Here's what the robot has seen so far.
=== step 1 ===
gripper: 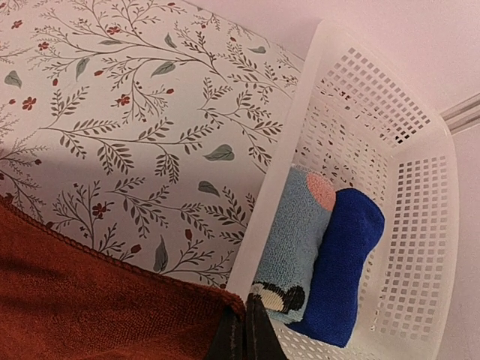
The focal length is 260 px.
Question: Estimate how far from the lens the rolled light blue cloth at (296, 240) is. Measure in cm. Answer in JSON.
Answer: {"result_cm": 19.3}

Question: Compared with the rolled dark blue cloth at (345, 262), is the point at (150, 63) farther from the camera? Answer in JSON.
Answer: {"result": true}

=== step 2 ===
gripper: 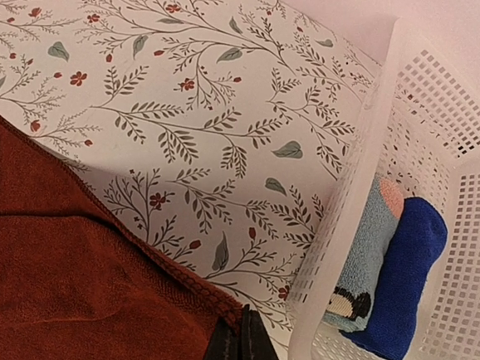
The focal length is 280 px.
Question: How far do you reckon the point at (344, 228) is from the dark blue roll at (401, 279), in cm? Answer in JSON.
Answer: {"result_cm": 10.3}

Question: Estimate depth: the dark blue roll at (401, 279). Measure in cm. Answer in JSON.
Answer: {"result_cm": 19.7}

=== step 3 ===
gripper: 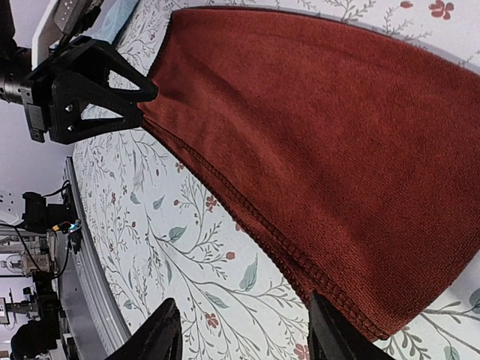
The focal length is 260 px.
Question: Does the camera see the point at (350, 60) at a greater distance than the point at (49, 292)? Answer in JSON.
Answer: {"result": false}

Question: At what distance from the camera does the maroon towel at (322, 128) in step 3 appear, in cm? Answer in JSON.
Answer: {"result_cm": 13.8}

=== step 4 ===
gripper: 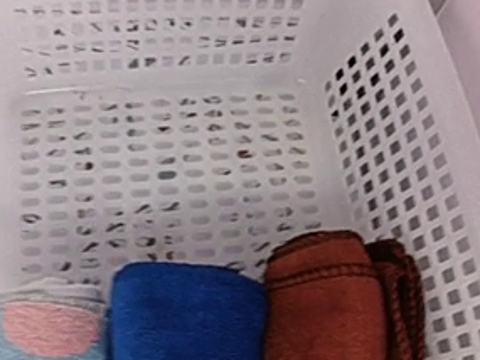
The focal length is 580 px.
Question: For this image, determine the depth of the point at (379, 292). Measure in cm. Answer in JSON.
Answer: {"result_cm": 24.4}

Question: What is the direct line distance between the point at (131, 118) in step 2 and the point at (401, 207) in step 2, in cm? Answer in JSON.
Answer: {"result_cm": 25.3}

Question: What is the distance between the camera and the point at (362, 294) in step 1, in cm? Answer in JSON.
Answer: {"result_cm": 27.4}

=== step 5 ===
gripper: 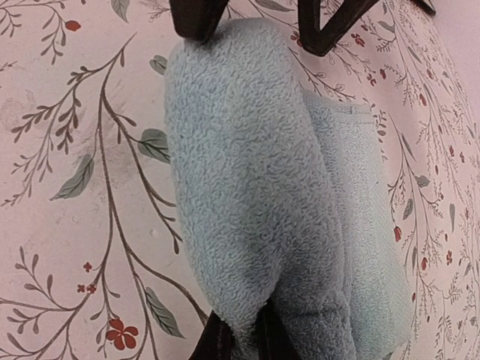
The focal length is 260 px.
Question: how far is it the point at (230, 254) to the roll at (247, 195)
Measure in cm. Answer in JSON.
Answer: {"result_cm": 1.9}

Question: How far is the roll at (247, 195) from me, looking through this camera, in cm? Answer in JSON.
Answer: {"result_cm": 8.0}

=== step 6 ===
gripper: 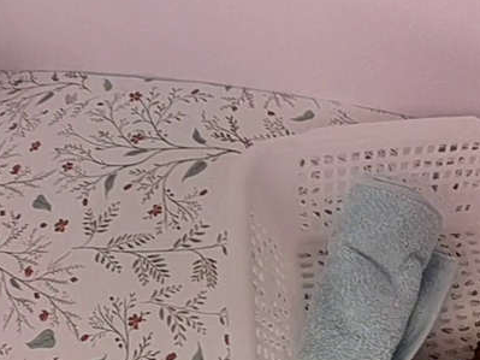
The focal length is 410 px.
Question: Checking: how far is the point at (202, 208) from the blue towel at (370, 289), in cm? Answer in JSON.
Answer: {"result_cm": 18.9}

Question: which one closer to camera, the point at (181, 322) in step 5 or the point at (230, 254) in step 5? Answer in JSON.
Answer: {"result": "point at (230, 254) in step 5"}

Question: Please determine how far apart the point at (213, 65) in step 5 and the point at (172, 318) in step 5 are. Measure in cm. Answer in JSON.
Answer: {"result_cm": 10.6}

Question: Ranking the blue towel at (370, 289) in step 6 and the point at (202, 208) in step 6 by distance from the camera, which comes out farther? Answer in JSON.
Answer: {"result": "point at (202, 208) in step 6"}

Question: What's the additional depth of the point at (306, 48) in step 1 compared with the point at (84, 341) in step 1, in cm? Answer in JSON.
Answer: {"result_cm": 20.4}

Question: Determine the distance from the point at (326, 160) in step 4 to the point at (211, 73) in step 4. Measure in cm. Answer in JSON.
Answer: {"result_cm": 8.8}

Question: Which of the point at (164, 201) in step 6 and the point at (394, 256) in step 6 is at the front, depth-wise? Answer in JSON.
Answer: {"result": "point at (394, 256) in step 6"}

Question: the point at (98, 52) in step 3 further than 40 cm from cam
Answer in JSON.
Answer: {"result": false}

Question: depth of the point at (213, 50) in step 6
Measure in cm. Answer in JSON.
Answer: {"result_cm": 45.9}

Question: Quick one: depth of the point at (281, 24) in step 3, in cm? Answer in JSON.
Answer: {"result_cm": 15.8}

